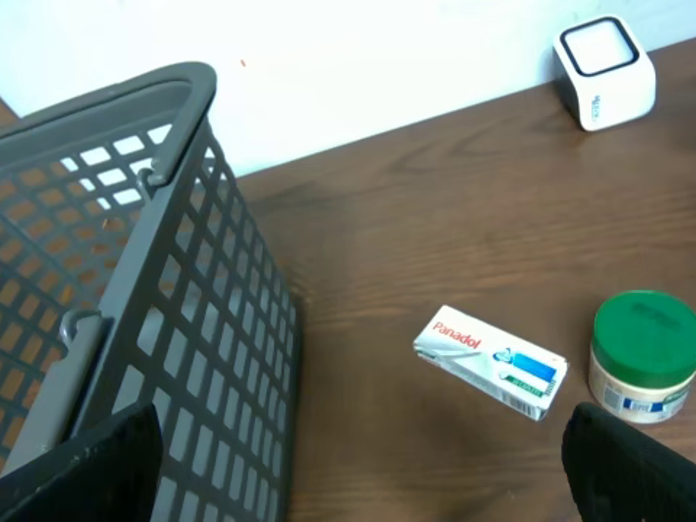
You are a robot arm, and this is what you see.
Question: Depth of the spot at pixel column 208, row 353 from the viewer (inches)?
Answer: 11.3

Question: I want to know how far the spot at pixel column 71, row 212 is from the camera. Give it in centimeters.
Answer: 45.4

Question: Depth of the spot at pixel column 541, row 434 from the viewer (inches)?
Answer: 14.4

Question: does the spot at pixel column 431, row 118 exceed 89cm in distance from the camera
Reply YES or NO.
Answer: NO.

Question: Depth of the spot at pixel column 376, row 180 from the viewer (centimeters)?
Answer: 64.5

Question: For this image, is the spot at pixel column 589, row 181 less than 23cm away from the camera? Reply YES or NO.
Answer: NO.

